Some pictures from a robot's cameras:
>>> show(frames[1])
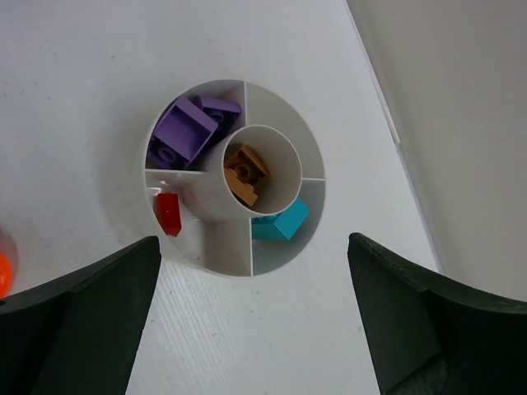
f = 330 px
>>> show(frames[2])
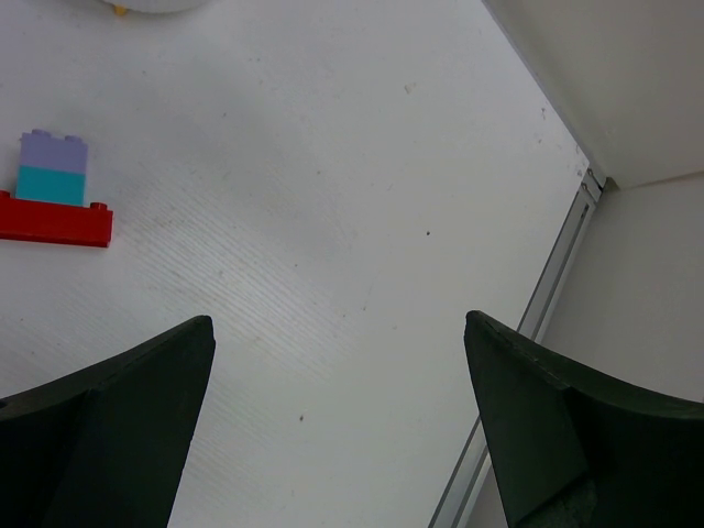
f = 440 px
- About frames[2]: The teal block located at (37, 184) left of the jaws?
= Yes.
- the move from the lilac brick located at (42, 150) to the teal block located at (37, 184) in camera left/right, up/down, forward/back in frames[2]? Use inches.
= left by 0.0, down by 0.8, back by 0.1
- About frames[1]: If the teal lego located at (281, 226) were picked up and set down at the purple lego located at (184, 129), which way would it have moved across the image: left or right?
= left
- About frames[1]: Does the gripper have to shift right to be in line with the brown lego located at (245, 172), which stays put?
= No.
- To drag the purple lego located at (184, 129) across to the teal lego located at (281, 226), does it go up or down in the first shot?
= down
